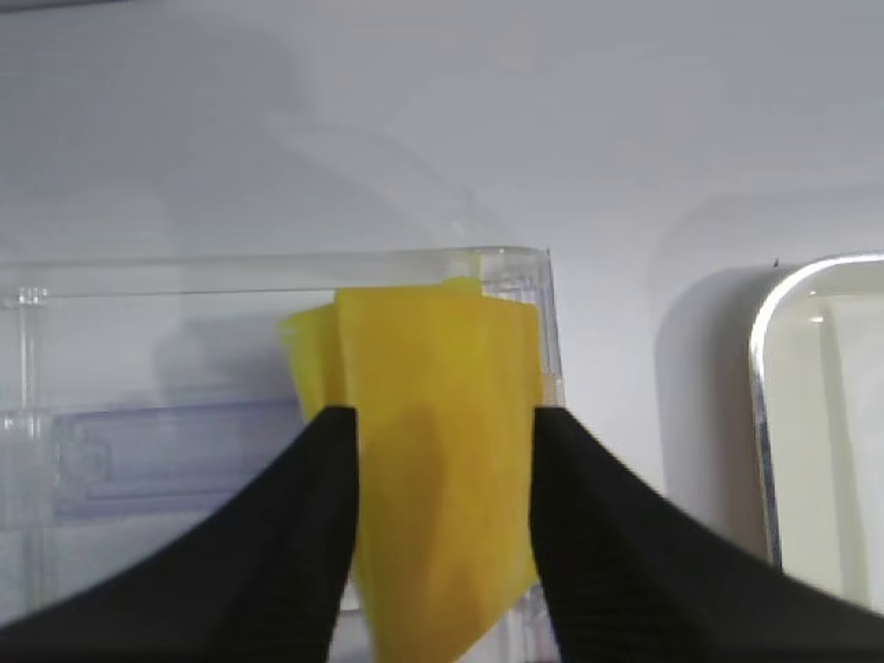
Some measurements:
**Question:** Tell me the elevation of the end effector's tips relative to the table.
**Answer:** 102 millimetres

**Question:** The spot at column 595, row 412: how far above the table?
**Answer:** 0 millimetres

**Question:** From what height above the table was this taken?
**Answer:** 225 millimetres

